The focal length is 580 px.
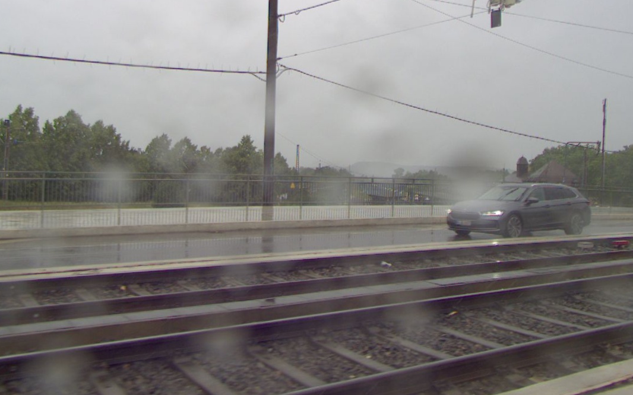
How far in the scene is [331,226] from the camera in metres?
19.8

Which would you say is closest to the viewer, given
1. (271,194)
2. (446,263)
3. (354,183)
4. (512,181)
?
(446,263)

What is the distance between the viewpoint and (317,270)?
865 centimetres

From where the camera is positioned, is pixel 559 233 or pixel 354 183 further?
pixel 354 183

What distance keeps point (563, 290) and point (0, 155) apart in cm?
6581

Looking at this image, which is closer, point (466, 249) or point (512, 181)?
point (466, 249)

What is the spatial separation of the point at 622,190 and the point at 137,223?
113 feet

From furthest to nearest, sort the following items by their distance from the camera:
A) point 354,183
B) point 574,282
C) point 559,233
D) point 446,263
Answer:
point 354,183 > point 559,233 > point 446,263 > point 574,282

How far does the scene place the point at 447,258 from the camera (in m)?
10.5

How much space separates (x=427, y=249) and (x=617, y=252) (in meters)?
3.63

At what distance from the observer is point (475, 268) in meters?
9.28

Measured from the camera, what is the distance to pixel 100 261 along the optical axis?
821 cm

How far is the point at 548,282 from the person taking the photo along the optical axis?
7796 mm

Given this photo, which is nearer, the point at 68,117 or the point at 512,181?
the point at 512,181

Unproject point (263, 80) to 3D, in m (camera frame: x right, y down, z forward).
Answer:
(-2.20, -4.65, 24.02)

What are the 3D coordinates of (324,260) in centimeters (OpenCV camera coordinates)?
(10, 95, 936)

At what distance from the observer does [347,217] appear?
2015 cm

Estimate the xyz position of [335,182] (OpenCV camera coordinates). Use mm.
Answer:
(754, -639, 25553)

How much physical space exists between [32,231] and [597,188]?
34134 millimetres

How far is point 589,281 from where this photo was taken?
27.1 feet

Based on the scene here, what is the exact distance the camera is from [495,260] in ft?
31.3

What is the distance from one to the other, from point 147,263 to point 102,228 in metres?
7.42

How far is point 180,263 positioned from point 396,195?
20.7 metres
